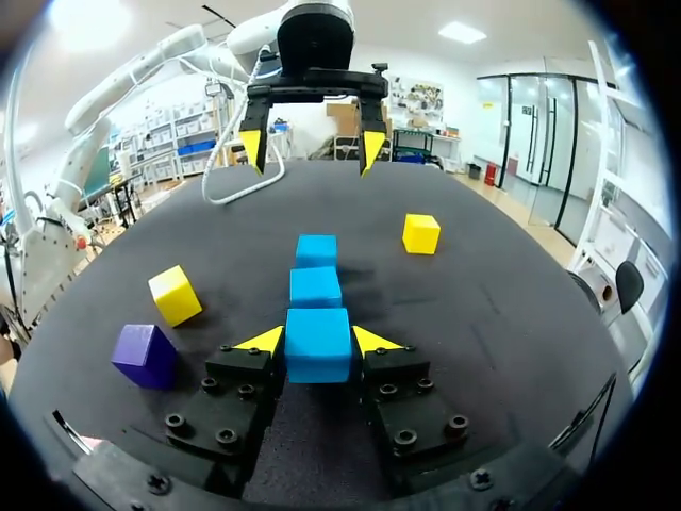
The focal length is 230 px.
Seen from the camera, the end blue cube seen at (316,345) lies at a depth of 88 millimeters.
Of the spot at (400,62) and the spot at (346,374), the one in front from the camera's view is the spot at (346,374).
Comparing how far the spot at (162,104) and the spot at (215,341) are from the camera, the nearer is the spot at (215,341).
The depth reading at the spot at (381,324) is 142 millimeters.
